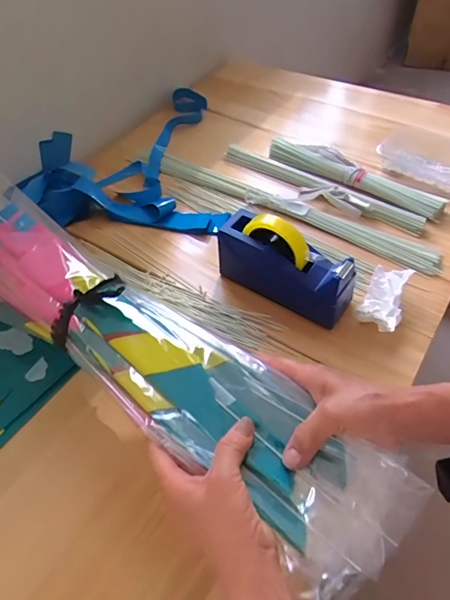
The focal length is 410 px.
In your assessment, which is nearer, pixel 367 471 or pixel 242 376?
pixel 367 471

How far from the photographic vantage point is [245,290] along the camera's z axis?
2.109ft

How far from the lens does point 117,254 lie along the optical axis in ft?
2.35

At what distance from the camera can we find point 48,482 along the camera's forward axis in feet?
1.62

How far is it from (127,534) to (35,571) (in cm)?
10.2

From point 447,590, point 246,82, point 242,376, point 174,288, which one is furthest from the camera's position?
point 246,82

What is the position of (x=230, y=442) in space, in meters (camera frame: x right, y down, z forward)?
(0.005, 0.122, 0.351)

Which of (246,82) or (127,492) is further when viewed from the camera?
(246,82)

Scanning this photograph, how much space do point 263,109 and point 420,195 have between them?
1.522ft

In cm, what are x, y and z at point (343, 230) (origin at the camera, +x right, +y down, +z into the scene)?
(20.9, -12.2, 72.2)

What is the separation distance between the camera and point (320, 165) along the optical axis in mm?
821

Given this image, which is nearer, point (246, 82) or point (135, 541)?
point (135, 541)

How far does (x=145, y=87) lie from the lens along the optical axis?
1057 mm

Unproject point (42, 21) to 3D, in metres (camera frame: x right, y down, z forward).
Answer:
(-0.421, -0.644, 0.948)

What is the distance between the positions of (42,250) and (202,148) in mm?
530

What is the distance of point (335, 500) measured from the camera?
34.6cm

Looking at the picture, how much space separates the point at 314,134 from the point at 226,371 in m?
0.72

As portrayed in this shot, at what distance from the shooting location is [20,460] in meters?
0.51

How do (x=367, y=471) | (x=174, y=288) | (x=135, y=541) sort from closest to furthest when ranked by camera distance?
(x=367, y=471) < (x=135, y=541) < (x=174, y=288)

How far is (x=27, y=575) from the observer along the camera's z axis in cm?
44.0

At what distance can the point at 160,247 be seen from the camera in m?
0.73

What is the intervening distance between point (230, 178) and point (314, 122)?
270 mm

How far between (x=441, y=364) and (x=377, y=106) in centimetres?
73.9
